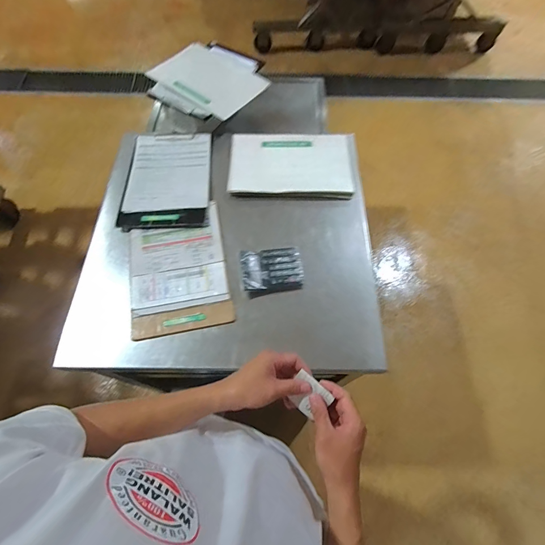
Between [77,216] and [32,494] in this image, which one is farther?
[77,216]

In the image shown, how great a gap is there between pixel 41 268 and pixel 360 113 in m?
2.281

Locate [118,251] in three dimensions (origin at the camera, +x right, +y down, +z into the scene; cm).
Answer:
(-38.0, -5.1, 78.1)

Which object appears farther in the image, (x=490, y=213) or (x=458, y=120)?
(x=458, y=120)

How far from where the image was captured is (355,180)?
86.3 centimetres

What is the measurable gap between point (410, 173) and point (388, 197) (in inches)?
11.45

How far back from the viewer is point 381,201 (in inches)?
79.59

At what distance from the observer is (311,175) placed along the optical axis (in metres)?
0.874

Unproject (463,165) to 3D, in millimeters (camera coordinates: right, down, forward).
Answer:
(1318, -740, 2177)

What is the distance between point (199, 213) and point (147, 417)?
51.4cm

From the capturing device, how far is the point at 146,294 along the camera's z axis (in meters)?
0.721

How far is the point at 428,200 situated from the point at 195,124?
5.264 ft

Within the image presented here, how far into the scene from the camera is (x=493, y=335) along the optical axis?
5.120ft

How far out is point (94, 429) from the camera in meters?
0.417

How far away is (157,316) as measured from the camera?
710mm

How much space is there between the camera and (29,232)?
1773 millimetres

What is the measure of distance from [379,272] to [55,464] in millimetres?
1666

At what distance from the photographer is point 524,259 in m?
1.709

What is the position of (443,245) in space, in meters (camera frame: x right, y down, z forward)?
(0.986, -0.155, 1.818)

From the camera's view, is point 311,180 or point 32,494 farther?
point 311,180

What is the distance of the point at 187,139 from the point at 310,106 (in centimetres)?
51.9

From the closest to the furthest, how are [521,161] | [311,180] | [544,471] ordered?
[311,180]
[544,471]
[521,161]

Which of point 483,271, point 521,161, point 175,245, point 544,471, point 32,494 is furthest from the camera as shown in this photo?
point 521,161
